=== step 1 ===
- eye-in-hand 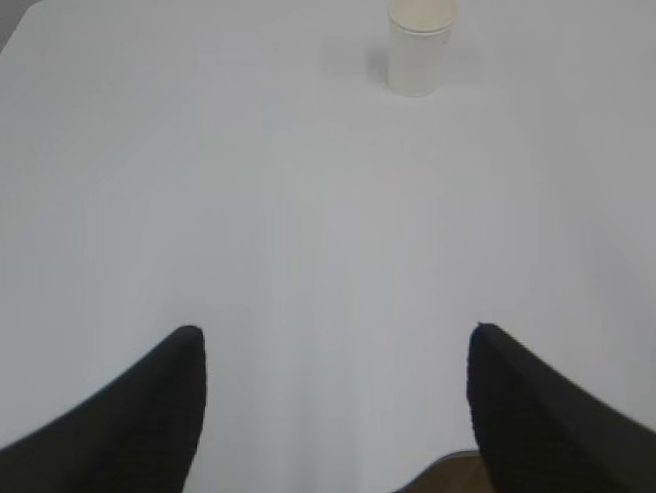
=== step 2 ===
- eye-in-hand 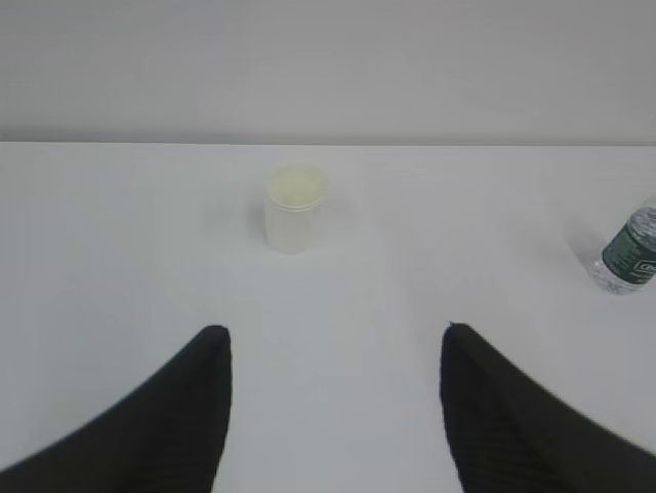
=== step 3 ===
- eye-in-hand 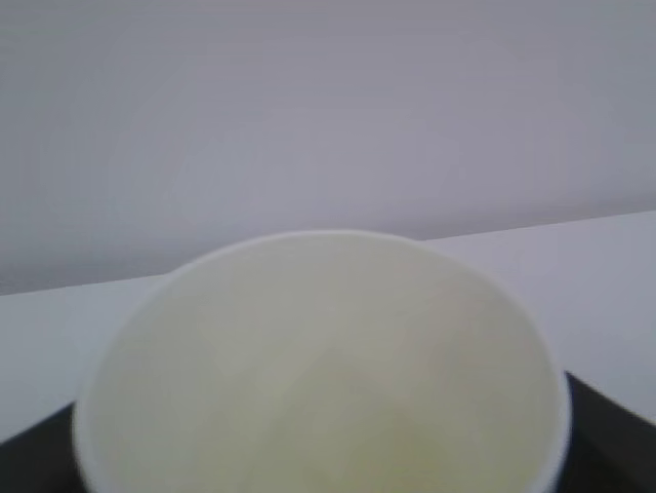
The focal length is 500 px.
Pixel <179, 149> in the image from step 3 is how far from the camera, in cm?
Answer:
Close to 26 centimeters.
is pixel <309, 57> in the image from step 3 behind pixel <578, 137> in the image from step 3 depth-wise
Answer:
no
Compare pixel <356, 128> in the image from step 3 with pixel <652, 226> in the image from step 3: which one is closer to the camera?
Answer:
Looks like pixel <356, 128> in the image from step 3.
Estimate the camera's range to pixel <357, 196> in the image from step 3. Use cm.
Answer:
Roughly 30 centimeters.
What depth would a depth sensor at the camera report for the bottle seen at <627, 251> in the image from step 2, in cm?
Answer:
The depth is 57 centimeters.
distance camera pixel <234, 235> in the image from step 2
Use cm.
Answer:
Around 57 centimeters.
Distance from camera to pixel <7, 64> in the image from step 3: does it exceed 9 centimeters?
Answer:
yes
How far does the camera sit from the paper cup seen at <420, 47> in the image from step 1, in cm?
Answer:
Depth: 49 centimeters.
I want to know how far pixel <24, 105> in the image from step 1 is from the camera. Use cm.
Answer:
Looks like 53 centimeters.
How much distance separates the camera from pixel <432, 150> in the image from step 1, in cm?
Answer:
Around 50 centimeters.
